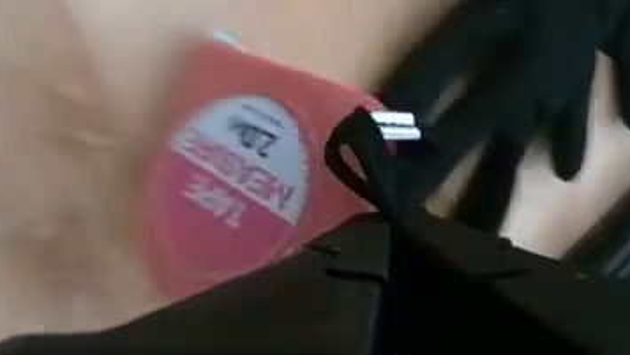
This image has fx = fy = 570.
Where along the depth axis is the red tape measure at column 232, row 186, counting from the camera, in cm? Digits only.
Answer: 13.7
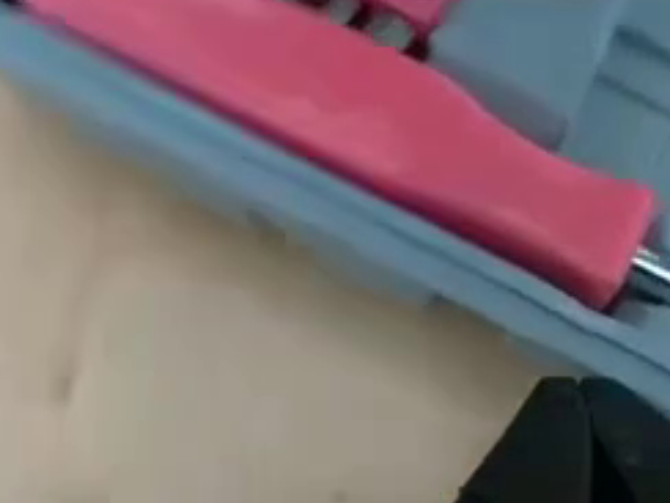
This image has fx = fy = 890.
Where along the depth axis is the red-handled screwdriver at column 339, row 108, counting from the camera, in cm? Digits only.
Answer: 11.6
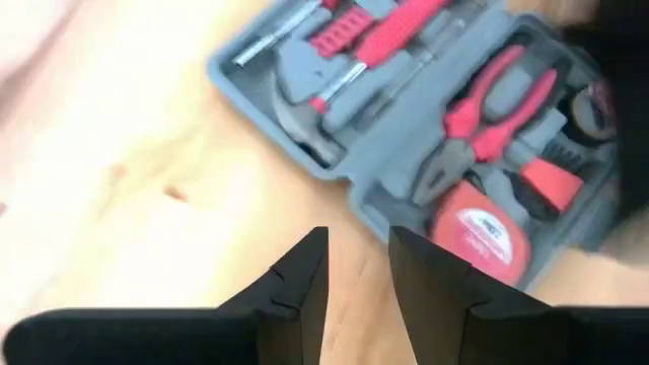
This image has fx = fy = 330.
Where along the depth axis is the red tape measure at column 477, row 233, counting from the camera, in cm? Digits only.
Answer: 21.4
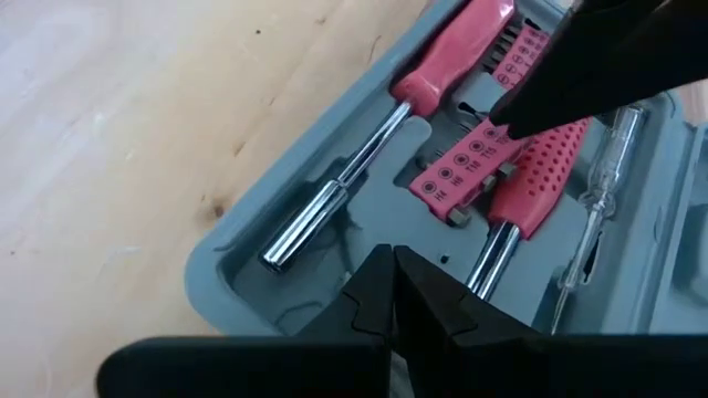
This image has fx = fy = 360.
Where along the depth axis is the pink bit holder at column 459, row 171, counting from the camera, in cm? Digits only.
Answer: 12.7
